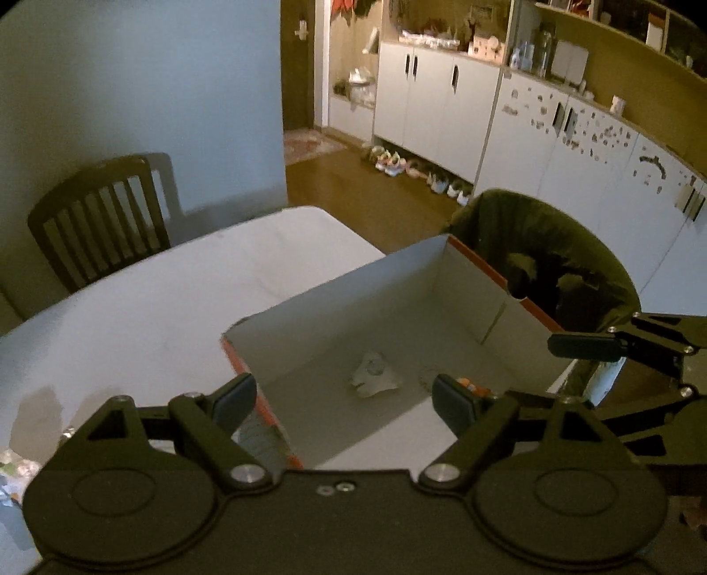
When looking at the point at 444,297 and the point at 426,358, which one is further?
the point at 444,297

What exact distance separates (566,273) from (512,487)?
66.3 cm

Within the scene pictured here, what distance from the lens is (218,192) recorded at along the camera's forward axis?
1.12 meters

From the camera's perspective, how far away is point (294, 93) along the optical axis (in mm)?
2441

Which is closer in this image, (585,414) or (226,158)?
(585,414)

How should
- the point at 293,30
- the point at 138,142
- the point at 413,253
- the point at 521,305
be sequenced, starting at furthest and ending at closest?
the point at 293,30, the point at 138,142, the point at 413,253, the point at 521,305

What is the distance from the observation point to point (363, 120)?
2.33 meters

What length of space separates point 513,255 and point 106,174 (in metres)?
1.09

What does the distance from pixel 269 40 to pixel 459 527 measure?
4.086ft

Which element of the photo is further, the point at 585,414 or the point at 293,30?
the point at 293,30

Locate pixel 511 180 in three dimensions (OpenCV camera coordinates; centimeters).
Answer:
(90.7, -67.7, 158.9)

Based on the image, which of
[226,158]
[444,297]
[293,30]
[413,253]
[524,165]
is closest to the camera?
[413,253]

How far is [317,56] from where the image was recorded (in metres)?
2.22

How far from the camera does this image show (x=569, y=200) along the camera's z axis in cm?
135.1

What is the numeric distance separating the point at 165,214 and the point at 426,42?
1.86m

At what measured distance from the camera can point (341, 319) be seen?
34.2 centimetres

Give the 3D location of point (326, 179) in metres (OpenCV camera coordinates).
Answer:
(-0.149, -0.831, 2.125)

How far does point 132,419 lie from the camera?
0.239 feet

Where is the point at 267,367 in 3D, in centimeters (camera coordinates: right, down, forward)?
(-8.0, 6.4, 31.6)

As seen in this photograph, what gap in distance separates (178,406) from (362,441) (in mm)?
250

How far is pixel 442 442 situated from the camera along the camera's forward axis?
11.92 inches

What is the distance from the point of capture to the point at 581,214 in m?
1.33

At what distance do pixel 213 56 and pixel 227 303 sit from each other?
0.89 meters
